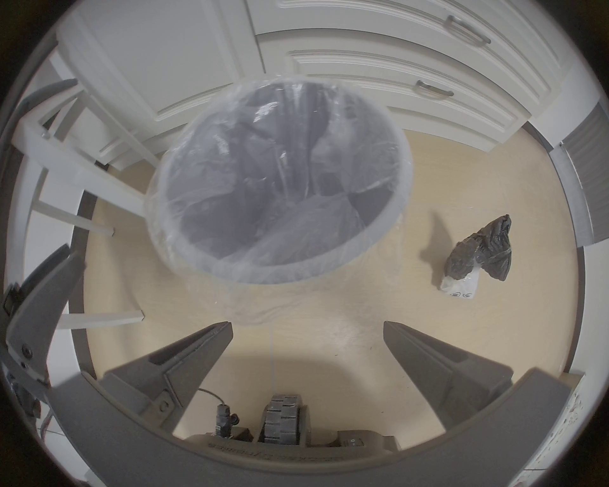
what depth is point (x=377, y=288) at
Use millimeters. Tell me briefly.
Point (x=377, y=288) sits about 319 mm away.

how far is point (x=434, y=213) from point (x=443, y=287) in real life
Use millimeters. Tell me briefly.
183 mm or so.

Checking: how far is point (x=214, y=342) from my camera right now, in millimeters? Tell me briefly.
Looks like 68 mm.

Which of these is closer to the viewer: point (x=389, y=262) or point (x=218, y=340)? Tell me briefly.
Point (x=218, y=340).

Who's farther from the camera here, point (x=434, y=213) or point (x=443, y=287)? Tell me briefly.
Point (x=434, y=213) is more distant.

